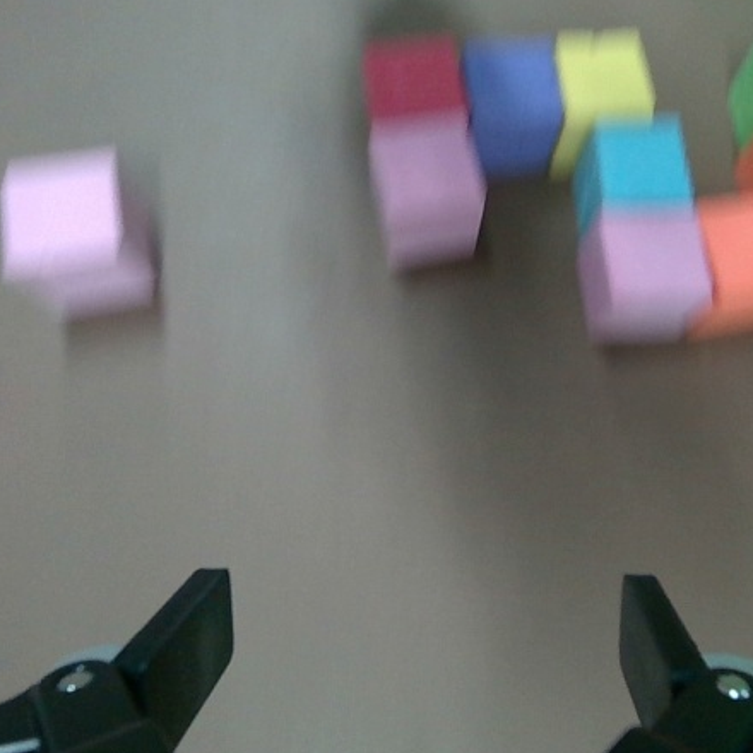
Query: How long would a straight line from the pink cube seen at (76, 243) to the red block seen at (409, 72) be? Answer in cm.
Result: 22.4 centimeters
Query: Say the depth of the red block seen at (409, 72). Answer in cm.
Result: 42.3 centimeters
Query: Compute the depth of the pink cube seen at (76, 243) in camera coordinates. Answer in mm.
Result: 366 millimeters
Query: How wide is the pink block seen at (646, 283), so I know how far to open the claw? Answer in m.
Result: 0.086 meters
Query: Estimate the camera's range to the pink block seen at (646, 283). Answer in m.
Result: 0.399 meters
